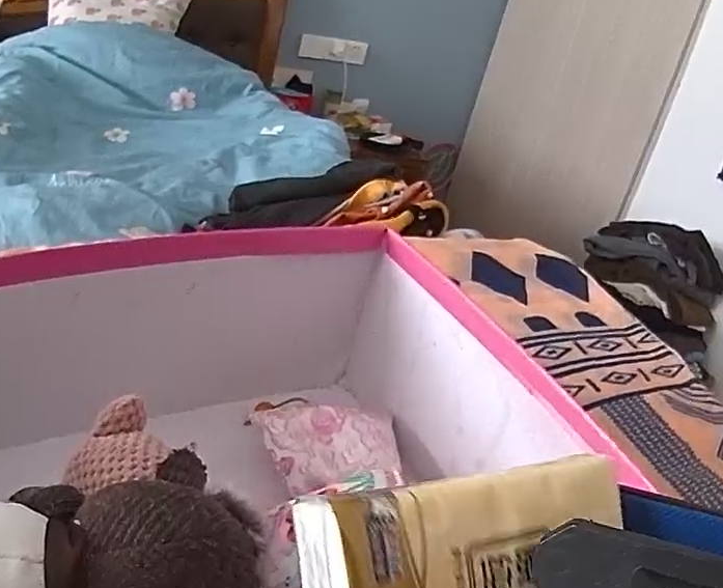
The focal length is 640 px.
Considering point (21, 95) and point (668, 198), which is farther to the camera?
point (668, 198)

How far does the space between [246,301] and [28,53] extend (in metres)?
1.476

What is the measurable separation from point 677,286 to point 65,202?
1.354 meters

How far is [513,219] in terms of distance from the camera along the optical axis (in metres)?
2.269

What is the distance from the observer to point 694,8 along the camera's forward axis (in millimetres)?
1557

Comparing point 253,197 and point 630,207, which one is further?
point 630,207

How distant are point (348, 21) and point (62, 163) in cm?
134.8

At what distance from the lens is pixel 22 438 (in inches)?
11.26

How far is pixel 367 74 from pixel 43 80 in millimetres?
1221

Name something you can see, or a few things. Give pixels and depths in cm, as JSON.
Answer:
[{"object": "pink box", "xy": [93, 261], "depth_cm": 26.5}, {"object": "brown plush bear", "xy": [114, 572], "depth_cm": 15.0}, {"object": "pink flowered pouch", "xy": [327, 443], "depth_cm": 29.7}]

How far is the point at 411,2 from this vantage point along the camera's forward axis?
7.087ft

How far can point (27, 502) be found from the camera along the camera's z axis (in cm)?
17.0

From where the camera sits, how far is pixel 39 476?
27.3 centimetres

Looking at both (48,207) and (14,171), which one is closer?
(48,207)

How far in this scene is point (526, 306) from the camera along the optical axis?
54.4cm

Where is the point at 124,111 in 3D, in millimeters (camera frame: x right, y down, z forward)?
(-553, -456, 1407)

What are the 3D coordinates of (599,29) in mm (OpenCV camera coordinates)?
(728, -911, 1881)

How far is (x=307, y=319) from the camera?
342 mm
